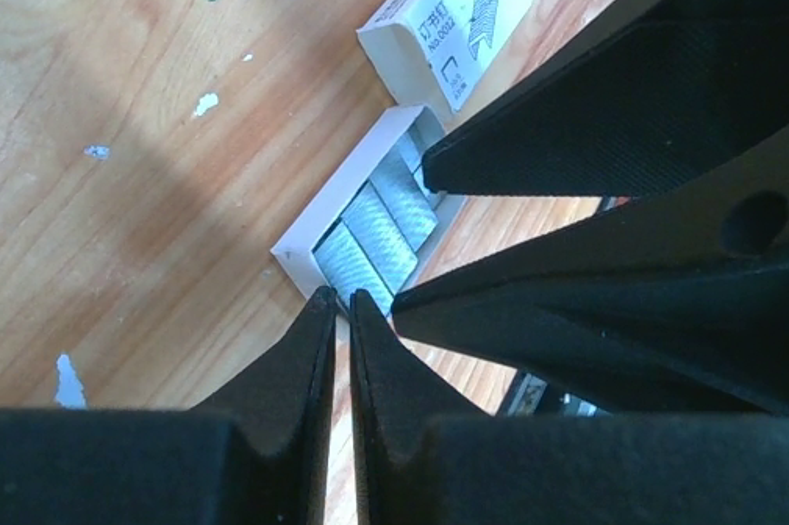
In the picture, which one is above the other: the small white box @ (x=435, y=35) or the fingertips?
The small white box @ (x=435, y=35).

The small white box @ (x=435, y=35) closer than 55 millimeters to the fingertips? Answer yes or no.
No.

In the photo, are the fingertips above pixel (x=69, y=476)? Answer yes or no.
Yes.

